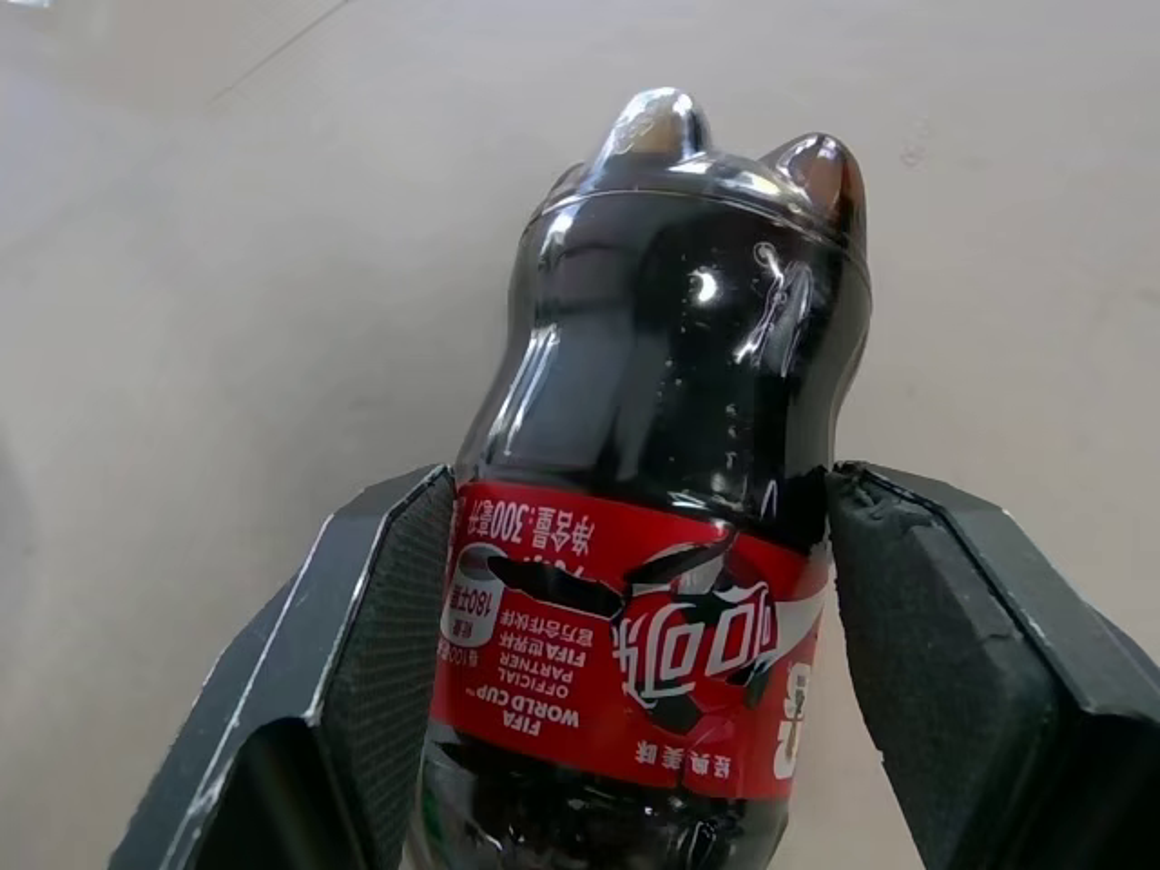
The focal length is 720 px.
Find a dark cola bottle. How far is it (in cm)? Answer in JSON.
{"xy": [638, 566], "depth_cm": 8.8}
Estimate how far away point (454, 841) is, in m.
0.091
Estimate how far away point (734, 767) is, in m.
0.088
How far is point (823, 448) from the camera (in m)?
0.104
